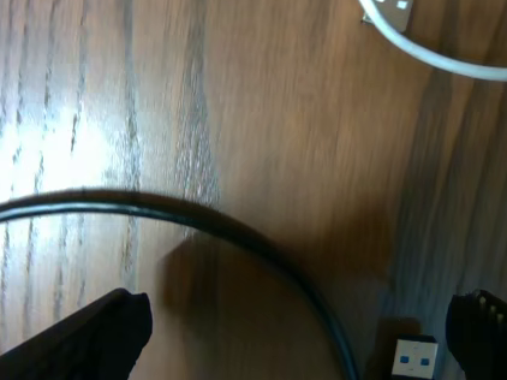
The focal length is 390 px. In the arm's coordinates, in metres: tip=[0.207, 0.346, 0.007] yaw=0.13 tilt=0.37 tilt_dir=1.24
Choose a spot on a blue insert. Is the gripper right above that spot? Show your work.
Blue insert: pixel (405, 360)
Spot straight below the gripper: (287, 284)
Error right in the image ≈ 0.036 m
Error up in the image ≈ -0.025 m
Image right, in the arm's axes = (cos(yaw), sin(yaw)) = (cos(0.13), sin(0.13)) = (0.992, 0.130)
Image up, in the arm's axes = (-sin(yaw), cos(yaw)) = (-0.130, 0.992)
Move = error right * image right + error up * image up = 0.036 * (0.992, 0.130) + (-0.025) * (-0.130, 0.992) = (0.039, -0.020) m
Goal = tip + move = (0.207, 0.346) + (0.039, -0.020) = (0.246, 0.326) m
Distance to move = sqrt(0.039^2 + (-0.020)^2) = 0.044 m
Lined up (within 0.02 m)? 0.044 >= 0.02, so no
